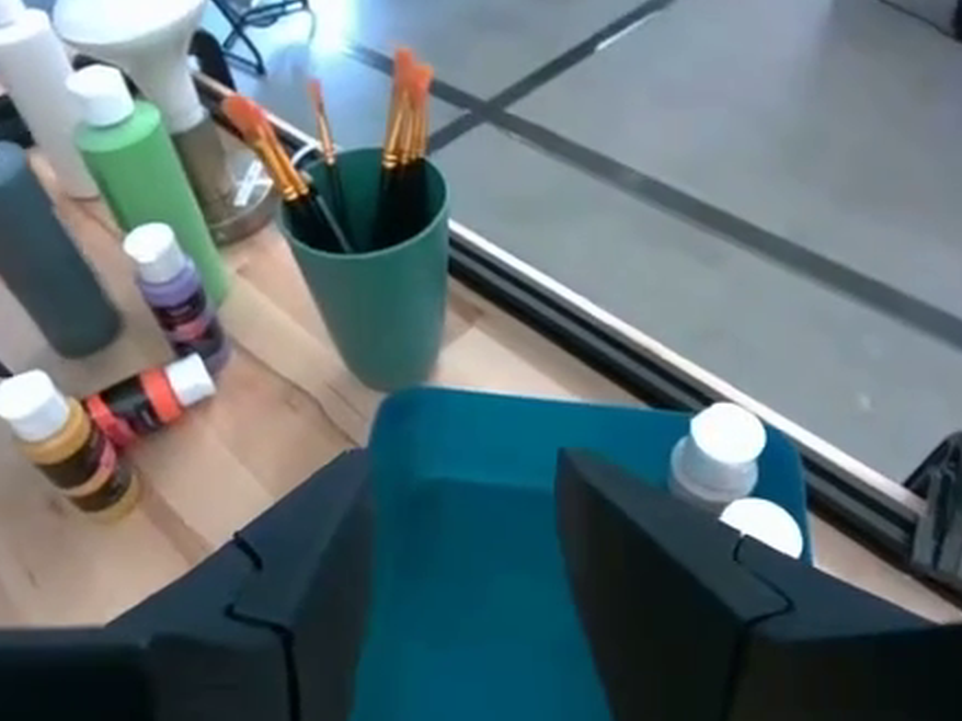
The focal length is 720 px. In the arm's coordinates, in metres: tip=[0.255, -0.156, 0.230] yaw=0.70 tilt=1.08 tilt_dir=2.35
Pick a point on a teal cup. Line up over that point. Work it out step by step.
Teal cup: pixel (384, 261)
Where the gripper would land: below the picture
Gap right in the picture ≈ -0.042 m
Gap up in the picture ≈ 0.192 m
Picture right, in the arm's axes = (cos(yaw), sin(yaw)) = (cos(0.70), sin(0.70)) = (0.765, 0.644)
Picture up, in the arm's axes = (-sin(yaw), cos(yaw)) = (-0.644, 0.765)
Move = gap right * picture right + gap up * picture up = -0.042 * (0.765, 0.644) + 0.192 * (-0.644, 0.765) = (-0.156, 0.120) m
New position = tip + move = (0.255, -0.156) + (-0.156, 0.120) = (0.099, -0.036) m
Length of the move = sqrt((-0.156)^2 + 0.120^2) = 0.197 m
Lined up to begin with (within 0.02 m)? 0.197 >= 0.02, so no
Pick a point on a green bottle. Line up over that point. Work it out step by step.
Green bottle: pixel (143, 158)
Where the gripper would land: below the picture
Gap right in the picture ≈ -0.176 m
Gap up in the picture ≈ 0.284 m
Picture right, in the arm's axes = (cos(yaw), sin(yaw)) = (cos(0.70), sin(0.70)) = (0.765, 0.644)
Picture up, in the arm's axes = (-sin(yaw), cos(yaw)) = (-0.644, 0.765)
Move = gap right * picture right + gap up * picture up = -0.176 * (0.765, 0.644) + 0.284 * (-0.644, 0.765) = (-0.318, 0.104) m
New position = tip + move = (0.255, -0.156) + (-0.318, 0.104) = (-0.063, -0.052) m
Length of the move = sqrt((-0.318)^2 + 0.104^2) = 0.335 m
Lined up to begin with (within 0.02 m)? 0.335 >= 0.02, so no
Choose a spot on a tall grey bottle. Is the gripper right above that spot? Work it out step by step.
Tall grey bottle: pixel (25, 218)
Where the gripper would land: below the picture
Gap right in the picture ≈ -0.245 m
Gap up in the picture ≈ 0.260 m
Picture right, in the arm's axes = (cos(yaw), sin(yaw)) = (cos(0.70), sin(0.70)) = (0.765, 0.644)
Picture up, in the arm's axes = (-sin(yaw), cos(yaw)) = (-0.644, 0.765)
Move = gap right * picture right + gap up * picture up = -0.245 * (0.765, 0.644) + 0.260 * (-0.644, 0.765) = (-0.355, 0.041) m
New position = tip + move = (0.255, -0.156) + (-0.355, 0.041) = (-0.100, -0.115) m
Length of the move = sqrt((-0.355)^2 + 0.041^2) = 0.357 m
Lined up (within 0.02 m)? 0.357 >= 0.02, so no
